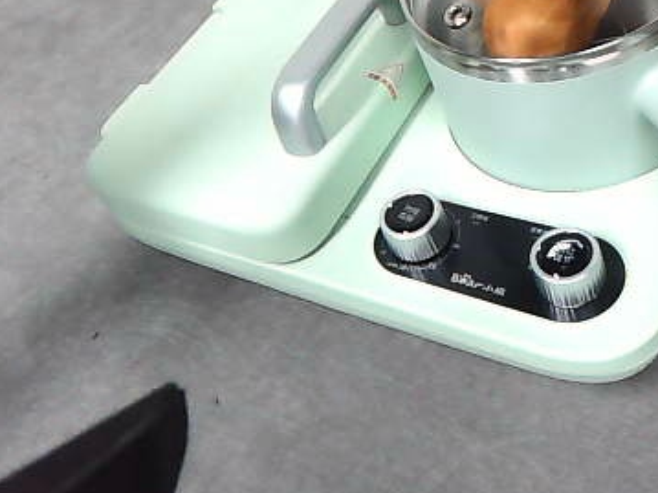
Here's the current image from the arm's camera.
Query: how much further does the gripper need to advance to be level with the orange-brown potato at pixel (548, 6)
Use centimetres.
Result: About 31.3 centimetres, forward only.
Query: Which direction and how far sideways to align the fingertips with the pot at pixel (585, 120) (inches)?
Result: 2.5 inches right, roughly.
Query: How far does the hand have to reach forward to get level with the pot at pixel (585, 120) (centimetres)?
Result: Around 27.0 centimetres forward.
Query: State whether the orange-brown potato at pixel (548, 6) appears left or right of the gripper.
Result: Pretty sure it's right.
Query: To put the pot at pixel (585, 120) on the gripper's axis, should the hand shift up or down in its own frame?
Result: Move down.
